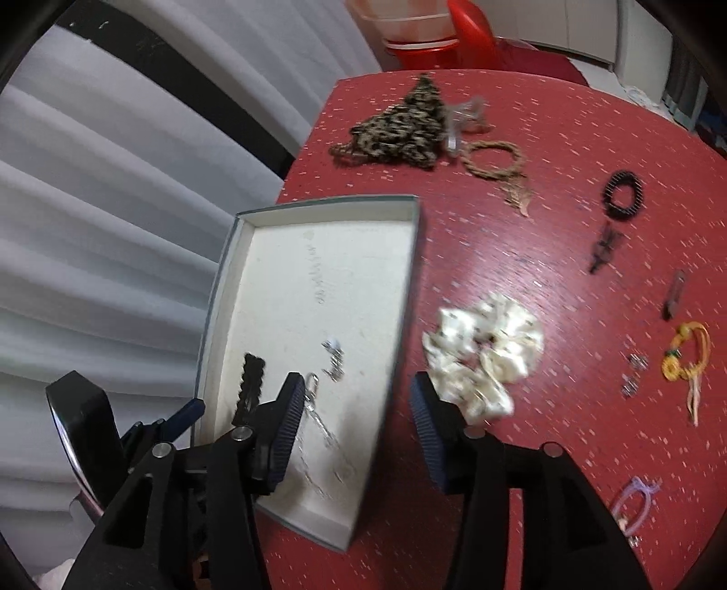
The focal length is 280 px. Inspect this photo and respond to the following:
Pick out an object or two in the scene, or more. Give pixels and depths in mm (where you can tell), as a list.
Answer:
- black bead bracelet (623, 194)
- braided cord bracelet (498, 164)
- purple hair tie (634, 499)
- box (407, 282): 191 mm
- red table (545, 255): 180 mm
- leopard scrunchie (405, 123): 225 mm

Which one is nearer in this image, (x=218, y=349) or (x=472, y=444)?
(x=472, y=444)

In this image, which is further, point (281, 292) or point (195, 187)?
point (195, 187)

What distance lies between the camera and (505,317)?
17.0 centimetres

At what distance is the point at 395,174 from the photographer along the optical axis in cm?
25.4

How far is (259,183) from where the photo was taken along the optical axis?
1.524 ft

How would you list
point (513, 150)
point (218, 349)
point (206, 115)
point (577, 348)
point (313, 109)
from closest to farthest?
point (577, 348) → point (513, 150) → point (218, 349) → point (206, 115) → point (313, 109)

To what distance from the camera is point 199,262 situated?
0.385 metres

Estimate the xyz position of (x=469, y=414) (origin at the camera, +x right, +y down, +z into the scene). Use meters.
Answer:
(0.071, 0.065, 0.155)

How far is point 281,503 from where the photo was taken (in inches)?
8.65

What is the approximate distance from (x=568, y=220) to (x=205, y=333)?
1.215ft

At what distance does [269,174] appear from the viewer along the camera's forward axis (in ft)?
1.561

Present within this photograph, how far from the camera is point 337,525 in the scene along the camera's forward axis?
0.647ft

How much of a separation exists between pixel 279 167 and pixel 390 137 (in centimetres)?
44.4

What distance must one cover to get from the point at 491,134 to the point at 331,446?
335 millimetres

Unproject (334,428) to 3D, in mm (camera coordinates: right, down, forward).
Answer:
(-18, 101, 221)

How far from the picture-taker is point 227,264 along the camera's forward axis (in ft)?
0.951

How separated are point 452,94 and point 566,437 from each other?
0.371 meters
